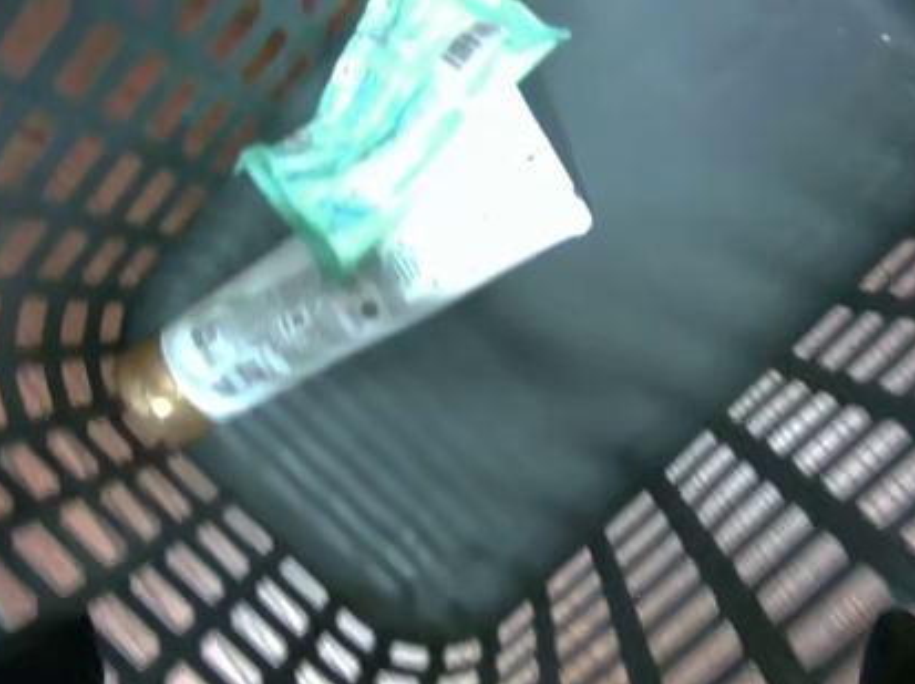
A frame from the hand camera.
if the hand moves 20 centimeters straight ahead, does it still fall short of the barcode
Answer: yes
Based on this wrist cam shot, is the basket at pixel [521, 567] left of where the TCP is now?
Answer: no
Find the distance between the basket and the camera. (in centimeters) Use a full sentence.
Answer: Along the camera's viewing axis, the basket is 34.3 centimeters out.
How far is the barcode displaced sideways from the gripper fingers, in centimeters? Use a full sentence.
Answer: For the fingers to line up with the barcode, the hand should shift 0.4 centimeters to the right.
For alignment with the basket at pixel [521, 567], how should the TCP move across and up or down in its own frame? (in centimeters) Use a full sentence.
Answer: In the end effector's frame, pointing the fingers straight at the basket at pixel [521, 567] calls for a shift of 2.6 centimeters to the right and 15.2 centimeters down.
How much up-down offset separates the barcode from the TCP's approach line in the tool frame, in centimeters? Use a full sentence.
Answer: Seen from the wrist camera, the barcode sits off the gripper axis vertically, at 7.5 centimeters up.
